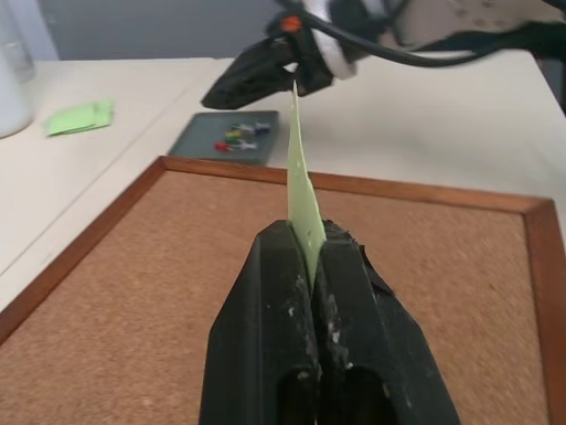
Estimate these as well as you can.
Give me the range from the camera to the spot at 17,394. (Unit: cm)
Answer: 20.4
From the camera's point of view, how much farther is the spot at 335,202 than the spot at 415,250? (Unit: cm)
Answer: 4.2
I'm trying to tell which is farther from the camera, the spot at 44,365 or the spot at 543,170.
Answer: spot at 543,170
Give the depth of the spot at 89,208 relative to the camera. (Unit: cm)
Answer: 35.0
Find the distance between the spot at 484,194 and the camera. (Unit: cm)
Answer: 29.6
